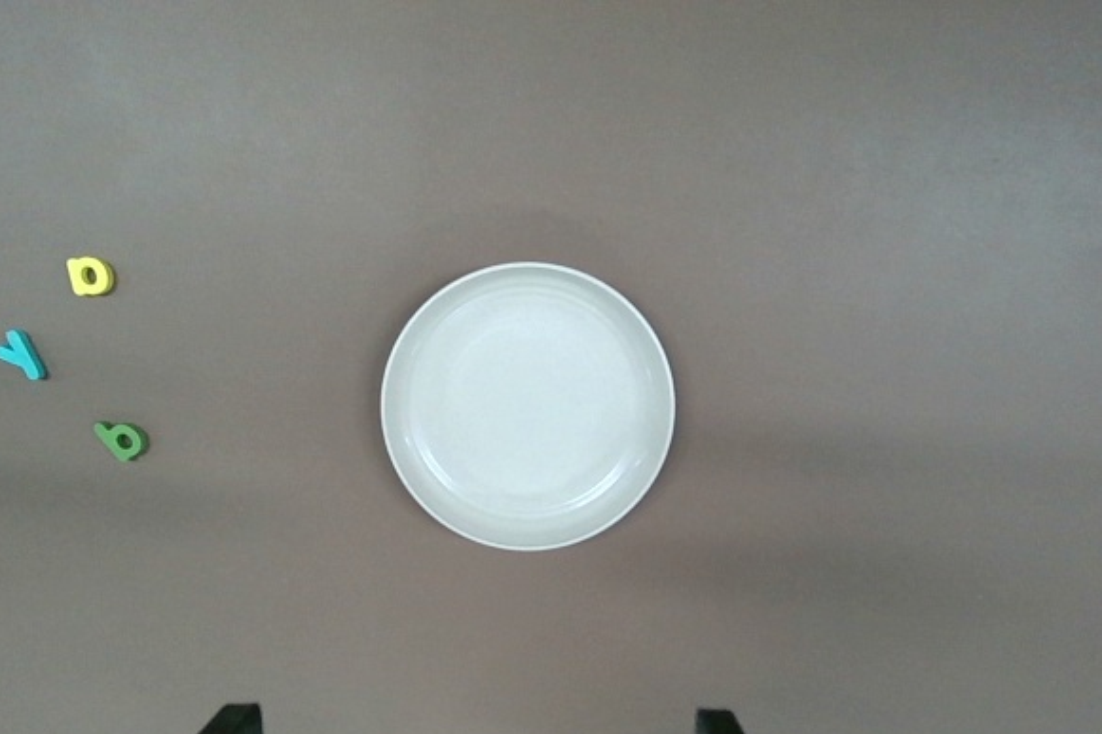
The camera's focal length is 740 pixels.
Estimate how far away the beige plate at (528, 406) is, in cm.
50.0
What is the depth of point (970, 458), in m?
0.530
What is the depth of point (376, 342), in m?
0.507
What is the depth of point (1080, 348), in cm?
50.9
